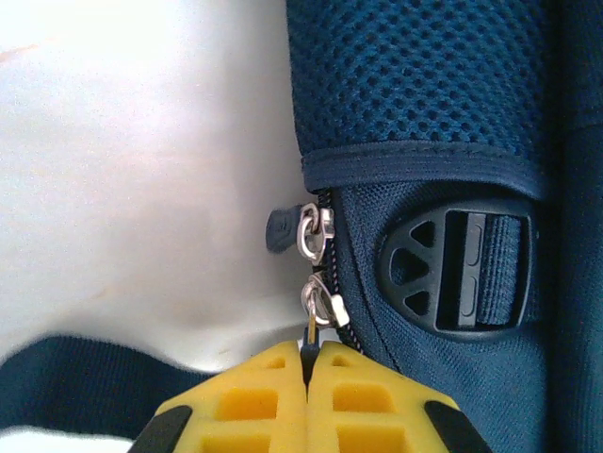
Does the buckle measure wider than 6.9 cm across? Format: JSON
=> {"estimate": false}
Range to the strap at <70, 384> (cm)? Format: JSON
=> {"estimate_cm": 10.2}
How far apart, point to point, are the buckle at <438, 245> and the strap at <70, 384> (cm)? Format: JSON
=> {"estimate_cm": 10.4}
